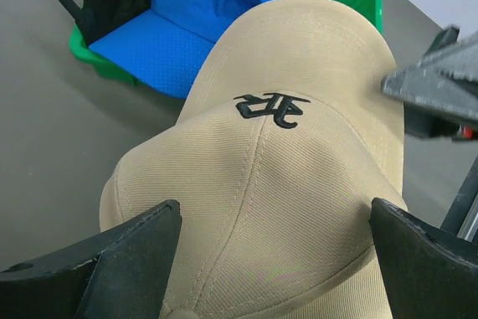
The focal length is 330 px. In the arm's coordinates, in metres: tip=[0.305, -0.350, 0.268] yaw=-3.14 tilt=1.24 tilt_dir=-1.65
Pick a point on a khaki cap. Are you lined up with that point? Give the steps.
Khaki cap: at (275, 190)
Spot straight below the gripper: (272, 208)
Offset right in the picture ≈ 0.001 m
Offset up in the picture ≈ 0.008 m
Picture right, in the arm's axes = (cos(yaw), sin(yaw)) = (cos(-3.14), sin(-3.14)) = (-1.000, -0.002)
Picture up, in the arm's axes = (-sin(yaw), cos(yaw)) = (0.002, -1.000)
Move = offset right * picture right + offset up * picture up = 0.001 * (-1.000, -0.002) + 0.008 * (0.002, -1.000) = (-0.001, -0.008) m
Goal = tip + move = (0.305, -0.350) + (-0.001, -0.008) = (0.304, -0.358) m
Distance to move = sqrt((-0.001)^2 + (-0.008)^2) = 0.008 m
Lined up (within 0.02 m)? 0.008 < 0.02, so yes
